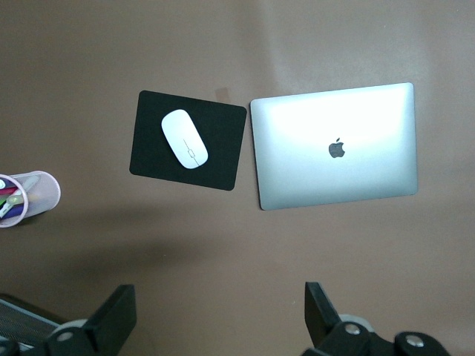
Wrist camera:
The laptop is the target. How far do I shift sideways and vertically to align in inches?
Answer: right: 7.7 inches, up: 3.7 inches
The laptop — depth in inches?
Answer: around 21.1 inches
